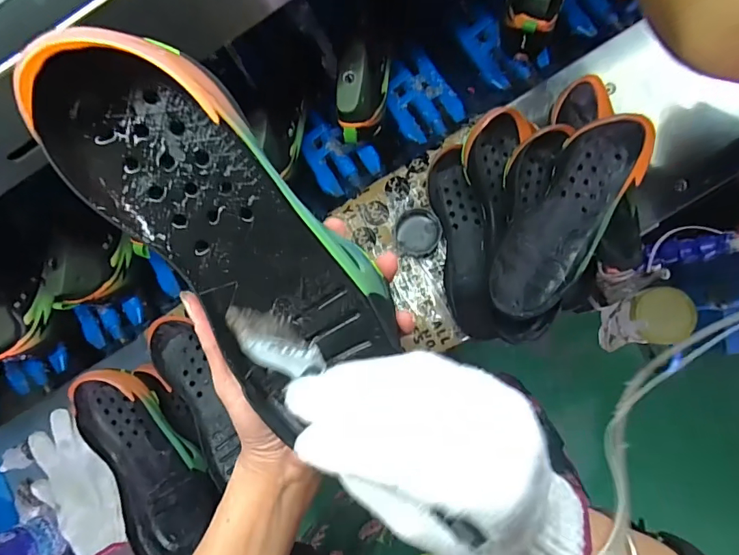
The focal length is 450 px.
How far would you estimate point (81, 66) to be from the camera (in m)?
0.201

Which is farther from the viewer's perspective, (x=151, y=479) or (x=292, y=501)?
(x=151, y=479)

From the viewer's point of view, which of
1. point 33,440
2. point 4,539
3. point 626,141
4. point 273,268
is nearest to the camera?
point 273,268

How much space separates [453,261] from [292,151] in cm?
26.2

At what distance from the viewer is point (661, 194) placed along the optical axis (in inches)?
23.24

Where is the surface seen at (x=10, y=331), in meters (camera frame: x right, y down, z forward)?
(-0.485, 0.074, 0.606)

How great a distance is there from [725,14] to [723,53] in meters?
0.030

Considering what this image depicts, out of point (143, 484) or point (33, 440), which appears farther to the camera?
point (33, 440)

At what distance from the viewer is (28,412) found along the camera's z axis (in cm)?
68.0

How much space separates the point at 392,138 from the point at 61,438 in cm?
67.2

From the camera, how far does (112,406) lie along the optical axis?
553mm

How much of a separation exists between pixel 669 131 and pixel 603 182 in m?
0.257

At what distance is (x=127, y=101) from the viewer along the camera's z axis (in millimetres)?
214

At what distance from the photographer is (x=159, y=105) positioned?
21.6cm

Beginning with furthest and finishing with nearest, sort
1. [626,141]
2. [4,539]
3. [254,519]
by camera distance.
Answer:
[4,539], [626,141], [254,519]

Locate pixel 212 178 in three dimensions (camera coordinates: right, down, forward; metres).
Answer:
(-0.078, -0.049, 0.228)

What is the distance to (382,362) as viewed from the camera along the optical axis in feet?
0.715

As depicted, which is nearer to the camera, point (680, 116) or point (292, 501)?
point (292, 501)

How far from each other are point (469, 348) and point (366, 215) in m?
0.953

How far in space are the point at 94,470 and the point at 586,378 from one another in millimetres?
952

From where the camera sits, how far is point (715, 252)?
0.449 metres

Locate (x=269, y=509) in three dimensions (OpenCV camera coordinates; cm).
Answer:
(-6.3, 14.8, 28.0)

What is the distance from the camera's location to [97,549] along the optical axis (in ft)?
1.878
